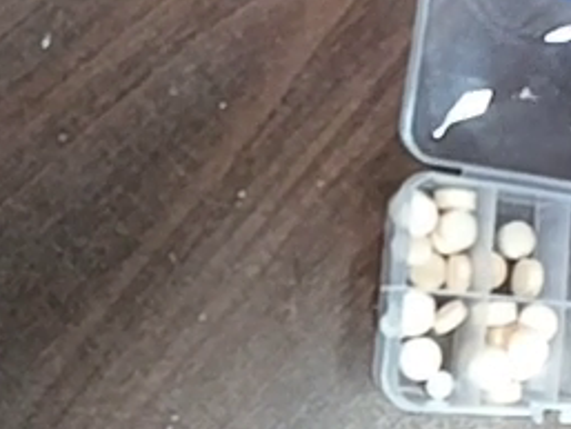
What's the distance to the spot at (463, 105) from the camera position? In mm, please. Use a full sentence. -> The spot at (463, 105) has a depth from the camera of 223 mm.
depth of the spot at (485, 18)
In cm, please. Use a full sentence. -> From the lens, the spot at (485, 18) is about 22.9 cm away.
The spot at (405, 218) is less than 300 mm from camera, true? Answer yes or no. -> yes
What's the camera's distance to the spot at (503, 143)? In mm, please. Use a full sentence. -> Seen from the camera, the spot at (503, 143) lies at a depth of 224 mm.
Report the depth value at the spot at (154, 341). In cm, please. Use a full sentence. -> From where the picture was taken, the spot at (154, 341) is about 19.9 cm away.
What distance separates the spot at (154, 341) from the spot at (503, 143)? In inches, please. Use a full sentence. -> Measured in 3D, the distance from the spot at (154, 341) to the spot at (503, 143) is 4.7 in.
